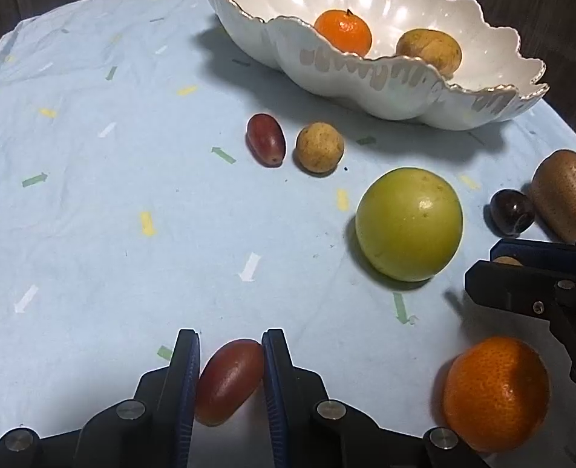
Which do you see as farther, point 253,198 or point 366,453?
point 253,198

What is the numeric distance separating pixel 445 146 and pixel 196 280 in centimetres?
19.1

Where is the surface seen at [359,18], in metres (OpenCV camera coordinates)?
(0.061, -0.167, 0.253)

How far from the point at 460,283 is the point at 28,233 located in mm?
205

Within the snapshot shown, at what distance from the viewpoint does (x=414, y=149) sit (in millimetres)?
228

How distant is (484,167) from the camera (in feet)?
0.762

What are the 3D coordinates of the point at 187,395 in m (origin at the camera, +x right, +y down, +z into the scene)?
(-0.024, 0.041, 0.085)

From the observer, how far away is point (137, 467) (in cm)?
5.9

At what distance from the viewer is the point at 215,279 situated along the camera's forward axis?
0.481ft

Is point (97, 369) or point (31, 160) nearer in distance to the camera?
point (97, 369)

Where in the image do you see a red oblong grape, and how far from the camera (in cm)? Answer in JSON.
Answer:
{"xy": [229, 381], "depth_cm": 10.4}

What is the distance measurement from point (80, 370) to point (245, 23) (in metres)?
0.195

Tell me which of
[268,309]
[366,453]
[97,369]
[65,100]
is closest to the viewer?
[366,453]

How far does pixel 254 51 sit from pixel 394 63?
9.5 centimetres

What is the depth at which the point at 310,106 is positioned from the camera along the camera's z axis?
23.5 centimetres

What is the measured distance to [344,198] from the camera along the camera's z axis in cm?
18.8

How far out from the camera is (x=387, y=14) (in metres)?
0.337

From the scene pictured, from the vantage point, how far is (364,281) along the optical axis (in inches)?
6.26

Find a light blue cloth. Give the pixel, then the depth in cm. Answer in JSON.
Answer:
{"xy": [89, 210], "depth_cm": 15.4}
